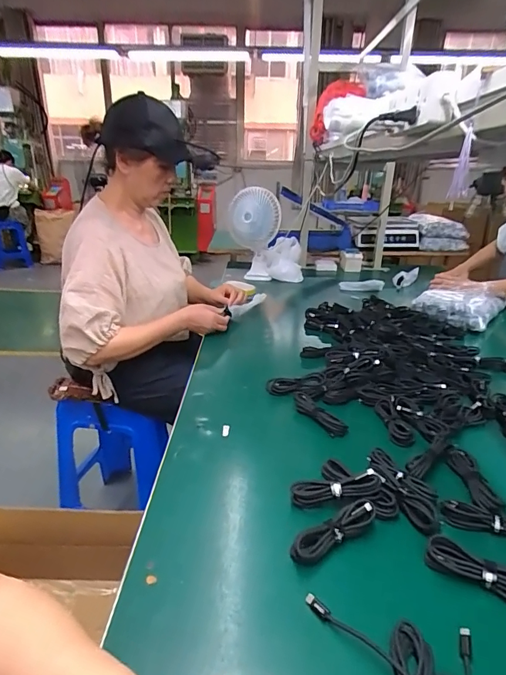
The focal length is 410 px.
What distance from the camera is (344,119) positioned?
1014 millimetres

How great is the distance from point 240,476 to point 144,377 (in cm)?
59.2

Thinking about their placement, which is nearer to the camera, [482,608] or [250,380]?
[482,608]

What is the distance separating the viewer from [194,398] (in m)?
0.755

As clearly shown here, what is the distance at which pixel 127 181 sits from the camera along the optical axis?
1008 mm

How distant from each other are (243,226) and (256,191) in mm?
132

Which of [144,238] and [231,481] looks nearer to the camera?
[231,481]

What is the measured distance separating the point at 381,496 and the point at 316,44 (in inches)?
74.48

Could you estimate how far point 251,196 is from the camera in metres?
1.459

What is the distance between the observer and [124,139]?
3.311 feet

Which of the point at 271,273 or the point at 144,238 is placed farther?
the point at 271,273

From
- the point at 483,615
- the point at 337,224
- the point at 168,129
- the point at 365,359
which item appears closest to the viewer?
the point at 483,615

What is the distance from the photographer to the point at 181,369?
1086 millimetres

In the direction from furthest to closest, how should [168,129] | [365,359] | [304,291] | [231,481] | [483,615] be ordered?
1. [304,291]
2. [168,129]
3. [365,359]
4. [231,481]
5. [483,615]

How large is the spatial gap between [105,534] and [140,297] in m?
0.577

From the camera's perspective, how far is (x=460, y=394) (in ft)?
2.524

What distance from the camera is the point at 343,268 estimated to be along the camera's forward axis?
5.983 ft

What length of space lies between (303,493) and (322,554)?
81 mm

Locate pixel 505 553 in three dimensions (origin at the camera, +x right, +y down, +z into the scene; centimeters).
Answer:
(28.9, 24.7, 46.5)

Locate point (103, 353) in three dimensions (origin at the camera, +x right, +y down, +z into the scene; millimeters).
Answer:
(-334, 36, 908)

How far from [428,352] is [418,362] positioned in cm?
5.1

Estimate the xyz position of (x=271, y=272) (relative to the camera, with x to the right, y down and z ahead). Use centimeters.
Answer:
(7.3, -26.0, 161.5)

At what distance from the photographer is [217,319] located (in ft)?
3.362
